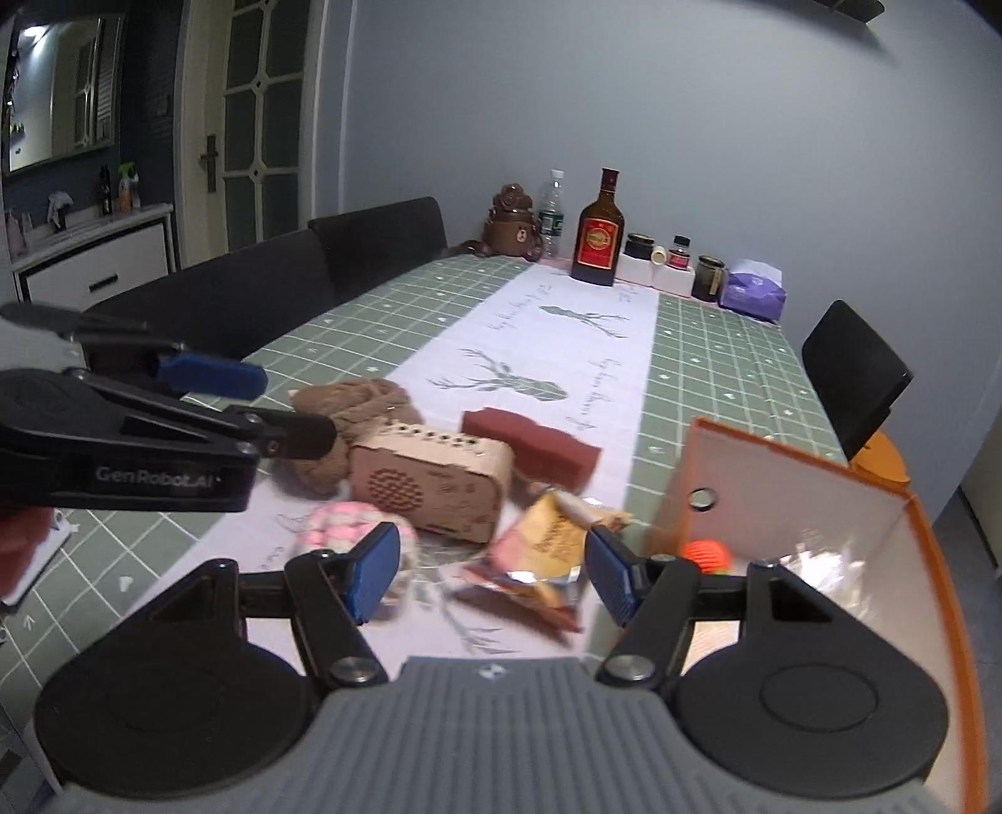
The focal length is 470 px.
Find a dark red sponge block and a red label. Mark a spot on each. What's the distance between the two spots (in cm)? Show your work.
Dark red sponge block: pixel (551, 456), depth ≈ 37.5 cm
Red label: pixel (596, 250), depth ≈ 92.8 cm
Offset in the image plane ≈ 42.5 cm
Depth offset = 92.8 - 37.5 = 55.3 cm
Straight-line distance = √(offset in the image plane² + depth offset²) = √(42.5² + 55.3²) = 69.7 cm
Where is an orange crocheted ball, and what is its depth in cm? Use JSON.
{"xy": [711, 555], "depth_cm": 30.8}
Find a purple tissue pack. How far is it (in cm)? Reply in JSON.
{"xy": [753, 295], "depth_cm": 91.8}
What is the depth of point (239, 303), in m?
0.561
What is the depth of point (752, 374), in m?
0.675
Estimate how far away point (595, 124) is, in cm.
92.6
